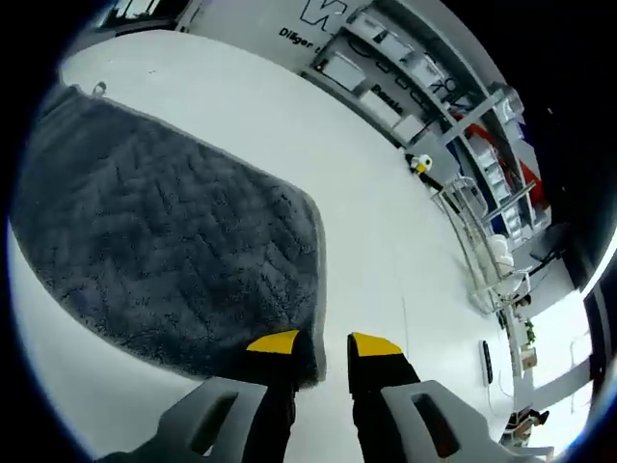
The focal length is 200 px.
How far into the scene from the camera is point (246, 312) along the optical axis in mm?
106

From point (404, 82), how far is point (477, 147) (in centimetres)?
114.8

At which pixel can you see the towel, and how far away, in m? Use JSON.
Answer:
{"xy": [164, 222], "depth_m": 0.099}

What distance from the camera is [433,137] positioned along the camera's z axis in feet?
4.775

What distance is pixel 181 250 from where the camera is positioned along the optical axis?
0.099 meters

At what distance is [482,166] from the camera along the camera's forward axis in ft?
5.718

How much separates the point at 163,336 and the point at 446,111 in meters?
2.245

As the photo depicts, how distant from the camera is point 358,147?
1.364 ft

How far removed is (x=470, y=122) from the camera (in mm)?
1334

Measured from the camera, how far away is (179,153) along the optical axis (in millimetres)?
129

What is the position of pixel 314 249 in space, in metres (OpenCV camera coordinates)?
(-0.004, 0.007, 0.162)

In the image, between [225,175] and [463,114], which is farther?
[463,114]

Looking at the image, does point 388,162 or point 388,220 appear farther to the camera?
point 388,162

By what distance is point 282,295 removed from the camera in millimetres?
124

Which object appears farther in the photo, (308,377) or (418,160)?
(418,160)

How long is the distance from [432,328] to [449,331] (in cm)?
6.8

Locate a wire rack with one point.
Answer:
(472, 241)

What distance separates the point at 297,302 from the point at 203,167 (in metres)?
0.127

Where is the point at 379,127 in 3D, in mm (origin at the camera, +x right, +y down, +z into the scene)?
(728, -1388, 2164)
